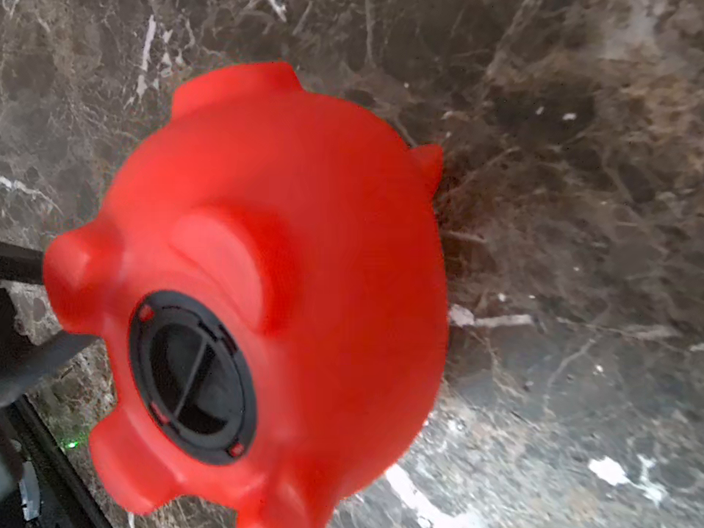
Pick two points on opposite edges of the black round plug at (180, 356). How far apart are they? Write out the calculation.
Real size ≈ 4.2 cm
Edge pixels: (146, 298), (240, 458)
Size in the image = √((240 − 146)² + (458 − 298)²) = 186 px
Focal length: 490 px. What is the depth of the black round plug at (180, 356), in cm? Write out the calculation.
Distance = focal length × real size / size in the image = 490 × 4.2 / 186 = 11.1 cm
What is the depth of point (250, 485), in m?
0.117
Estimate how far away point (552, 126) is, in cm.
16.0
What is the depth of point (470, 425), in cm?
17.9
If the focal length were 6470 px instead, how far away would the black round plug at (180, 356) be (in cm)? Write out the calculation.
Distance = focal length × real size / size in the image = 6470 × 4.2 / 186 = 146.1 cm
